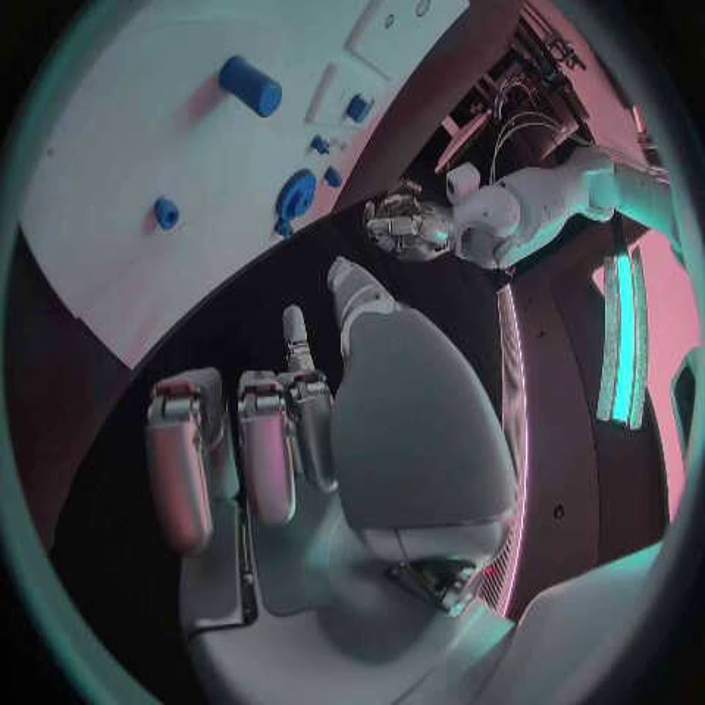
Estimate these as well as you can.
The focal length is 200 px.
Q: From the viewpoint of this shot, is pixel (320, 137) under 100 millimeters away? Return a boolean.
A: false
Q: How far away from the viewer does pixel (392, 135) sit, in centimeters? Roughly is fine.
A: roughly 30 centimeters
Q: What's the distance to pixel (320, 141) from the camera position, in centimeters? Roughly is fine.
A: roughly 17 centimeters
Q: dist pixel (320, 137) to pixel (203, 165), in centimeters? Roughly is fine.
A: roughly 14 centimeters
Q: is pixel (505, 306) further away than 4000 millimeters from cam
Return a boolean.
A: false
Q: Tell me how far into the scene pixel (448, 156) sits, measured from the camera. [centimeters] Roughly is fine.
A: roughly 108 centimeters
